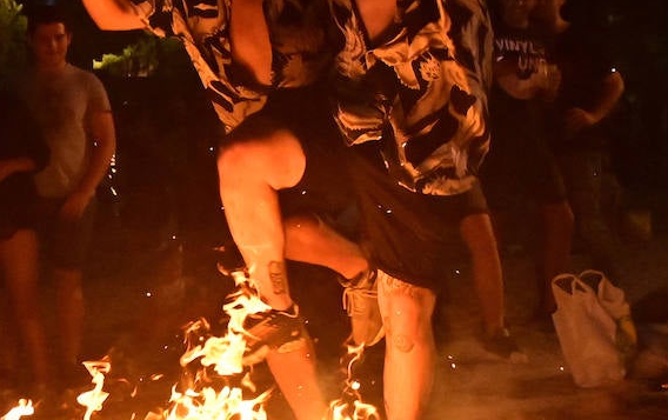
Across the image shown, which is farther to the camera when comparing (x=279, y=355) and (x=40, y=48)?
(x=40, y=48)

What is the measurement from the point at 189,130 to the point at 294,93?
3718 mm

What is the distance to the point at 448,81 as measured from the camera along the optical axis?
4.18 m

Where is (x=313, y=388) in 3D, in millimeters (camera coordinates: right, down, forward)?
(-69, 595, 4504)

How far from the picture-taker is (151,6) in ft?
14.7

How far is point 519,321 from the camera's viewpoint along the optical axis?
28.5ft

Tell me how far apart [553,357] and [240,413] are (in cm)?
345

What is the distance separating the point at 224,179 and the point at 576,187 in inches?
139

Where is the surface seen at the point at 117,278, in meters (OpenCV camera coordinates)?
(-2.18, 0.68, 13.50)

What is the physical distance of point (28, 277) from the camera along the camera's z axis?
6600mm

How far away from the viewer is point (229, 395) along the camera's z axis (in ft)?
13.4

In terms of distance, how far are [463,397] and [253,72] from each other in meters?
2.38

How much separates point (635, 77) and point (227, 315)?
26.4 metres

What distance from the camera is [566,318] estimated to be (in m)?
6.32

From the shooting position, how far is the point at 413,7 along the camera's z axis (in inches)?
162

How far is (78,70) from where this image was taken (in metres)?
7.01

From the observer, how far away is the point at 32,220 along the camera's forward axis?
21.6 feet

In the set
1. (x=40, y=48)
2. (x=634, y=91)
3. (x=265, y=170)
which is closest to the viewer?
(x=265, y=170)

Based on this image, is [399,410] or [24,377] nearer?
[399,410]

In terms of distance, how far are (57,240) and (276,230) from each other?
2737 millimetres

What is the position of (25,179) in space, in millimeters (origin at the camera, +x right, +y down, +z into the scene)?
(-1505, -149, 6538)

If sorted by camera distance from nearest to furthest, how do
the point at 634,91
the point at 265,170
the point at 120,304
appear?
the point at 265,170
the point at 120,304
the point at 634,91

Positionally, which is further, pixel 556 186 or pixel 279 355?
pixel 556 186
